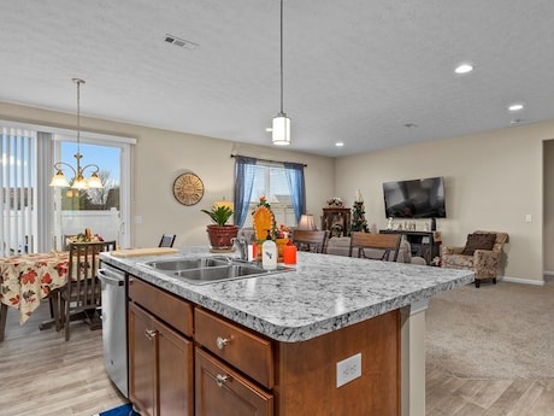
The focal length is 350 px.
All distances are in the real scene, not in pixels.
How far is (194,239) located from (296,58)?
4021mm

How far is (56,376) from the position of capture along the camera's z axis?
8.54 feet

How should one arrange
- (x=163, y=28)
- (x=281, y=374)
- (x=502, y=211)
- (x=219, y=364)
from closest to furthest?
(x=281, y=374), (x=219, y=364), (x=163, y=28), (x=502, y=211)

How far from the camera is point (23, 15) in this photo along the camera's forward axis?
2.65 metres

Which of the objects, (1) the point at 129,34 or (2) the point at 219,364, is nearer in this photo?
(2) the point at 219,364

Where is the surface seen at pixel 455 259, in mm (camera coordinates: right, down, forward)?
(2935, 851, 5500)

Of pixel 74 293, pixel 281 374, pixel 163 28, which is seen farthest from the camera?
pixel 74 293

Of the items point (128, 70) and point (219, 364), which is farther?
point (128, 70)

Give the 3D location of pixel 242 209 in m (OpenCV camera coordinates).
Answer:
(-0.66, 0.03, 6.95)

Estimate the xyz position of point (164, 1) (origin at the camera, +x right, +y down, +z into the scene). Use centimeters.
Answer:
(-75, -138, 246)

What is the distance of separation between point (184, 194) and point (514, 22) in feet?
16.7

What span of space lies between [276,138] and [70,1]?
5.44 feet

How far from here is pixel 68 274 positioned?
3.42m

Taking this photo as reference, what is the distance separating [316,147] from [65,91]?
4.55 metres

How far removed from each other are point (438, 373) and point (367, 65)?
2769mm

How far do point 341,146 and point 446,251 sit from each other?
2.93 m

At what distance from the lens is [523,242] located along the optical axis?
5513 millimetres

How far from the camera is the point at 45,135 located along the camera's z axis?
4973 mm

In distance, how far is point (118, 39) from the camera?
2974 millimetres

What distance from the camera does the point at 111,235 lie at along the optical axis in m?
5.53

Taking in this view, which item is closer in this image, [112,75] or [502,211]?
[112,75]

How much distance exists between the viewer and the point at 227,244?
249 cm

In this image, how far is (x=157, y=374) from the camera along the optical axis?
5.56 ft
